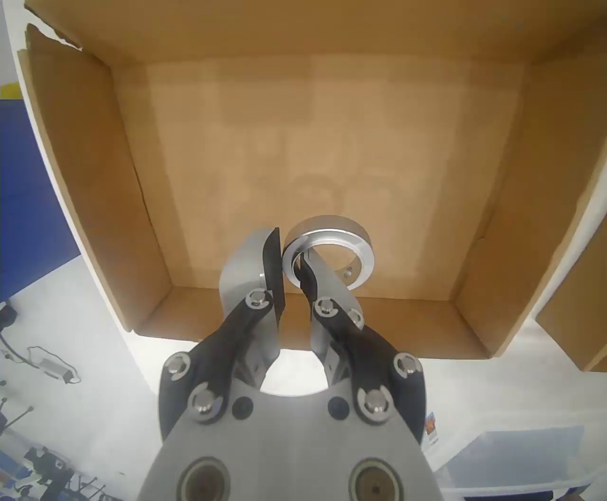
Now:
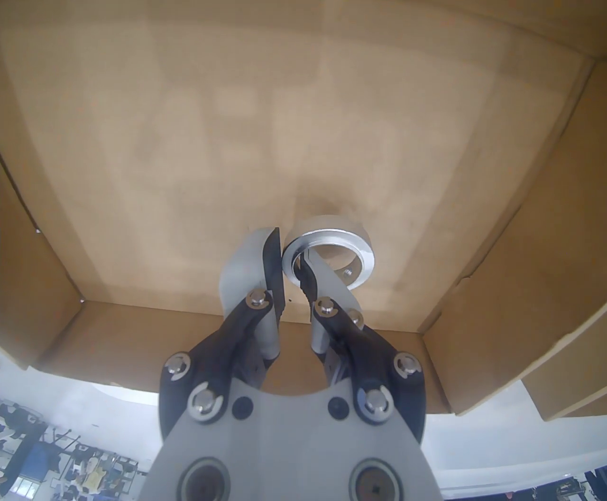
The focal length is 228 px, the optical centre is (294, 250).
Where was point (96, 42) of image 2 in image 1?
[216, 93]
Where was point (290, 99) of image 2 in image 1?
[335, 118]
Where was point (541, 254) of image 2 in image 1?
[528, 201]
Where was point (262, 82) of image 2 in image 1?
[318, 109]
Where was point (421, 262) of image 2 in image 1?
[440, 228]
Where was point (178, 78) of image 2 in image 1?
[266, 111]
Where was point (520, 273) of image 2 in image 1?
[518, 220]
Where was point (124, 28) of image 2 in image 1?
[235, 84]
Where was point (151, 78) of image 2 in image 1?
[249, 113]
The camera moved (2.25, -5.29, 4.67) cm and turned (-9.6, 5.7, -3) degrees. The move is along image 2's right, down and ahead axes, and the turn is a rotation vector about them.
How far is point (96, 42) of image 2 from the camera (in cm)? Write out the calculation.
Match in image 1: (216, 93)
Lens distortion: too large to triangulate
Depth: about 8.9 cm
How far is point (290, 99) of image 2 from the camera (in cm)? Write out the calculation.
Match in image 1: (335, 118)
Lens distortion: small
Without the rotation = (335, 118) rotated by (9.6, -5.7, 3) degrees = (324, 66)
Shift in x = 324 - 290 = 34 px
Pixels from centre = 324 - 294 = 30 px
Depth = (focal length * move right - pixels from centre * move ahead) / shift = (228 * 2.25 - 30 * 4.67) / 34 = (513 - 140.1) / 34 = 372.9 / 34 = 11.0 cm
